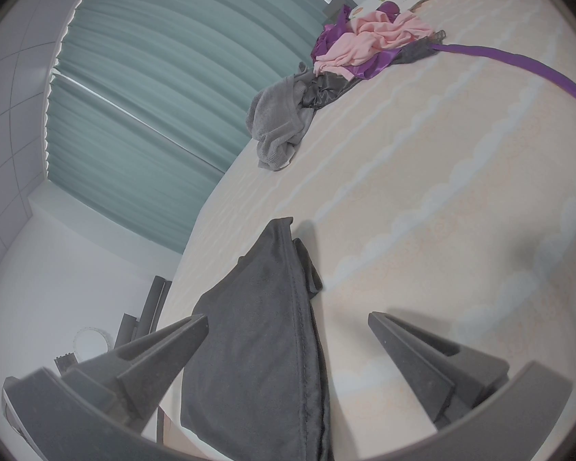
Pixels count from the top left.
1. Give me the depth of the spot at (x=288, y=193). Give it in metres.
0.273 m.
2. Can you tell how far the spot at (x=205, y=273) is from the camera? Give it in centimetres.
43.9 cm.
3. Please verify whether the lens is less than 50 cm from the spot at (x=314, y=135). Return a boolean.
True
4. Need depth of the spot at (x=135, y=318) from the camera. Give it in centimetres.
158.0 cm.
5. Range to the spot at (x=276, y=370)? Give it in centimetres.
12.3 cm.
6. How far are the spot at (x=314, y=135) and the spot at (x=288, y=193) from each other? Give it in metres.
0.132 m.
